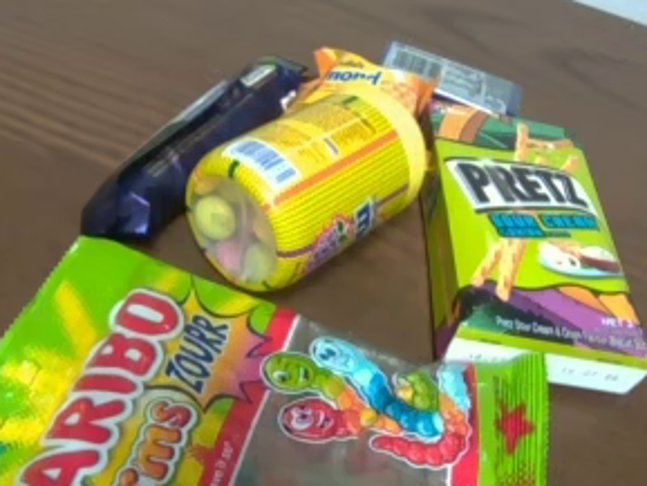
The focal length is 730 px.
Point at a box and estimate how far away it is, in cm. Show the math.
Position in the image: (527, 265)
Edges: (427, 257), (612, 241)
Size in the image = sqrt((612 - 427)^2 + (257 - 241)^2) = 186 px
True size ≈ 7.7 cm
Distance = focal length * true size / size in the image = 730 * 7.7 / 186 = 30.2 cm
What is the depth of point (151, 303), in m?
0.26
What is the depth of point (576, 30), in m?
0.51
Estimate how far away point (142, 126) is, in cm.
34.1
